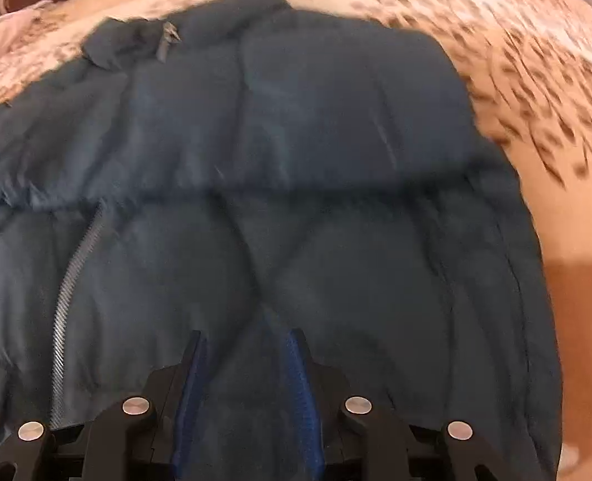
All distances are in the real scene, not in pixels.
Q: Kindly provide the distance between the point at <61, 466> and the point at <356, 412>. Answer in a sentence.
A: It comes to 7.0 cm.
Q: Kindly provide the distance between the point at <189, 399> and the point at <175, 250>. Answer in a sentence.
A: It comes to 10.4 cm.
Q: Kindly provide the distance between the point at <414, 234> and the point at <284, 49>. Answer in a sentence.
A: It comes to 17.7 cm.
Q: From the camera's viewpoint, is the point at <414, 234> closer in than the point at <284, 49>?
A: yes
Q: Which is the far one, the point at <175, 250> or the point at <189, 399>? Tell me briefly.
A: Farther: the point at <175, 250>
